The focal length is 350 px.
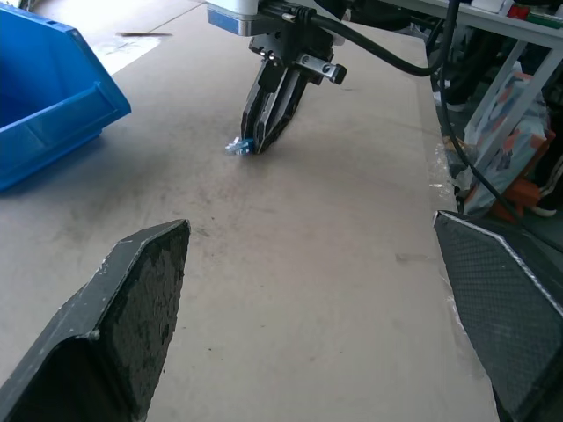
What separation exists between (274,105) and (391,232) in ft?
0.400

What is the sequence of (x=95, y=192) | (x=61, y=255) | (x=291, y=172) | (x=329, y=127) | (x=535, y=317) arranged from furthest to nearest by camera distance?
(x=329, y=127)
(x=291, y=172)
(x=95, y=192)
(x=61, y=255)
(x=535, y=317)

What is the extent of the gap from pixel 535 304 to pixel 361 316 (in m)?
0.129

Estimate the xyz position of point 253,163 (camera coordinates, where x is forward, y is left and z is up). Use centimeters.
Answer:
(25.8, 2.1, 3.6)

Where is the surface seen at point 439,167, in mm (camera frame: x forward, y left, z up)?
(297, -134, 38)

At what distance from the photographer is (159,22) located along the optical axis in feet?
1.373

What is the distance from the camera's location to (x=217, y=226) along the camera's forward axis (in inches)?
8.29

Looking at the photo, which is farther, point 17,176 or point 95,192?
point 95,192

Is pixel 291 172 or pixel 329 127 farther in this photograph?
pixel 329 127

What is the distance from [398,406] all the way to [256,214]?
0.129 metres

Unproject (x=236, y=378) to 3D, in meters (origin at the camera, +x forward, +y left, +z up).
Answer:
(0.149, 0.020, -0.072)

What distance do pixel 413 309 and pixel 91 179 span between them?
0.210m

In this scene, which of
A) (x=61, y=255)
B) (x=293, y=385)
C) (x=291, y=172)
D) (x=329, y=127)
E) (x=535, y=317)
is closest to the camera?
(x=535, y=317)

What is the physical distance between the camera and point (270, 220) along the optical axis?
22.1 centimetres

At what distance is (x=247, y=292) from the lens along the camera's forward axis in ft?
0.594

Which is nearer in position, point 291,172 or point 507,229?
point 507,229

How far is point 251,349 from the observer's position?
0.159 m

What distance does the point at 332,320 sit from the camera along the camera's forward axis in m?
0.178

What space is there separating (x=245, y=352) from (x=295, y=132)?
193mm

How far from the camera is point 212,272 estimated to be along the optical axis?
0.610 feet

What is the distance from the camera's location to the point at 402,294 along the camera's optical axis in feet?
0.647

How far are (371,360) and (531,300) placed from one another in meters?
0.119

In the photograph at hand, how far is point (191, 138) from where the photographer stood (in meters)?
0.266
